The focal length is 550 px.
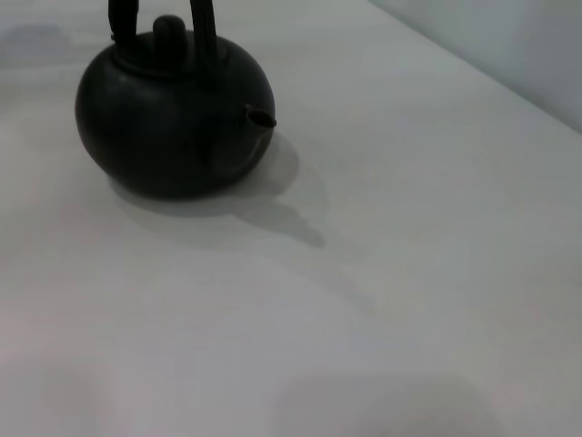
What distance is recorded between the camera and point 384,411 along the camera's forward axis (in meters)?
0.259

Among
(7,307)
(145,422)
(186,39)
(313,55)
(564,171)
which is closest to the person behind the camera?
(145,422)

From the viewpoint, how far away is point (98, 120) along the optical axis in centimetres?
33.2

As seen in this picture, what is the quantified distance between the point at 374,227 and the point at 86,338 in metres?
0.184

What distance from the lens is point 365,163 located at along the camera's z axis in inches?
16.37

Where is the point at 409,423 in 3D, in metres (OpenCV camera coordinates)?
(0.052, 0.093, 0.254)

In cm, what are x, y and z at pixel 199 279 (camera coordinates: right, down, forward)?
(-5.7, 3.4, 32.0)

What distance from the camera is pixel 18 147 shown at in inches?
16.43

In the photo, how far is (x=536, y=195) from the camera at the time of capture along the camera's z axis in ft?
1.286

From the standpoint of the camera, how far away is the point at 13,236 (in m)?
0.343

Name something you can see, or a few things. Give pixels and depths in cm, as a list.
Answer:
- teapot (173,119): 32.0 cm

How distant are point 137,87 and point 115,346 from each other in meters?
0.147

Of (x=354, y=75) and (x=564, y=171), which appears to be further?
(x=354, y=75)

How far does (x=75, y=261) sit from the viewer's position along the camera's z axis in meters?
0.328

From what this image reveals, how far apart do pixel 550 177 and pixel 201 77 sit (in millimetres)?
263

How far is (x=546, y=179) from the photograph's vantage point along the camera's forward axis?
406 millimetres

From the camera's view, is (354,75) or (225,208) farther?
(354,75)

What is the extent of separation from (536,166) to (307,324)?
23.5 cm
